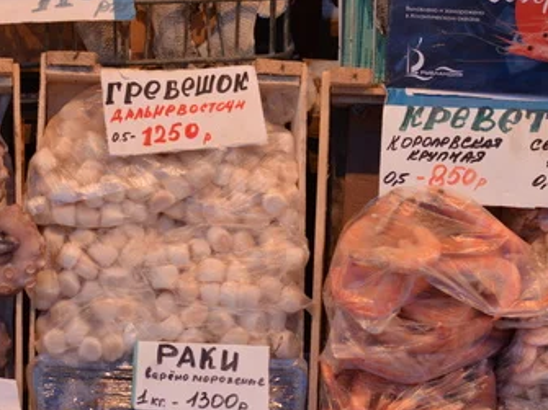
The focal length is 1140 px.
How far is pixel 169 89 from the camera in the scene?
7.33 feet

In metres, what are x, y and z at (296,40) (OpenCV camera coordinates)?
(0.05, -0.40, 2.80)

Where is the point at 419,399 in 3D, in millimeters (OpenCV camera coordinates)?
(277, 372, 2189)

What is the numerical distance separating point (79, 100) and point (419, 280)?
77 centimetres

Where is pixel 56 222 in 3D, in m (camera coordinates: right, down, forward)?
(-0.42, 0.03, 2.19)

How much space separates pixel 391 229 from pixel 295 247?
19 centimetres

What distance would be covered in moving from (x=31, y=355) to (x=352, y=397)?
627 mm

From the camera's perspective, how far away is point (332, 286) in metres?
2.18

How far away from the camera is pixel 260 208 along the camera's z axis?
7.31ft

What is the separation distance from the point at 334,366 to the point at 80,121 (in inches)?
27.5

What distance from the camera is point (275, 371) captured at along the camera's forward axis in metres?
2.20

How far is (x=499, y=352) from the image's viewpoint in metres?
2.31

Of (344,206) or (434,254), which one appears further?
(344,206)

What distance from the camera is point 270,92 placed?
2345 millimetres

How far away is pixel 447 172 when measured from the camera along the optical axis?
229 cm

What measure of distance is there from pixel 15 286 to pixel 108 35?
60cm

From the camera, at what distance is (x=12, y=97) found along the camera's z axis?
233 cm

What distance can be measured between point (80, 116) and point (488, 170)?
2.68 feet

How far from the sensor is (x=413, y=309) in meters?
2.17
